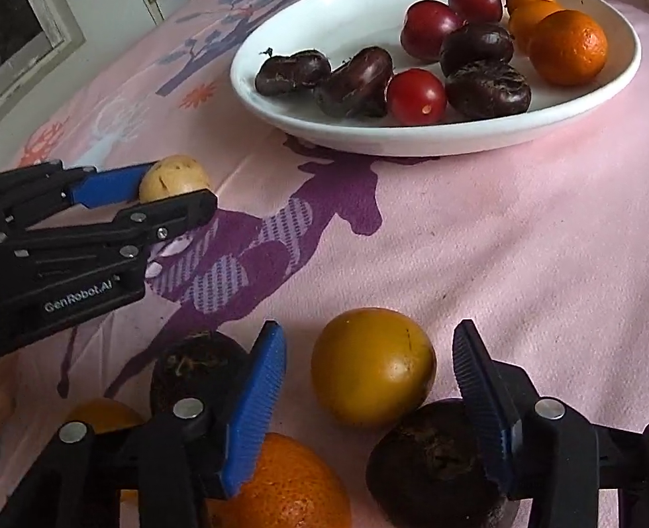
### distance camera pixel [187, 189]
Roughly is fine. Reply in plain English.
The distance between the lens and pixel [187, 189] is 19 centimetres.

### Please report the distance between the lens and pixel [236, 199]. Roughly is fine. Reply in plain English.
In this image, the depth of pixel [236, 199] is roughly 21 centimetres.

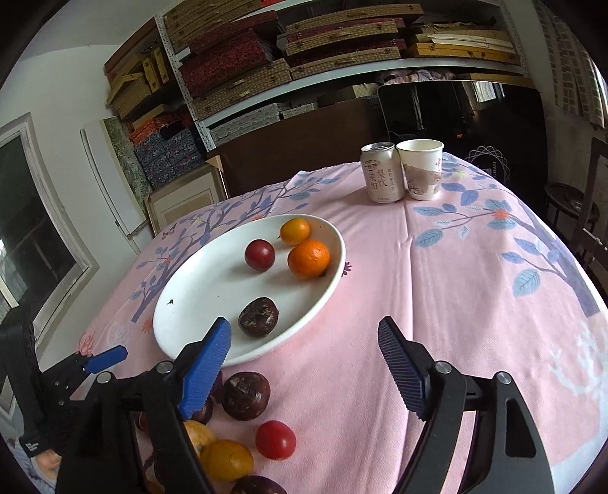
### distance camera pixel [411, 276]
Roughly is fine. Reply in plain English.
The distance between the lens and pixel [411, 276] is 22 centimetres.

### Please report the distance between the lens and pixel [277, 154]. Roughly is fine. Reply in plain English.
In this image, the depth of pixel [277, 154] is roughly 108 centimetres.

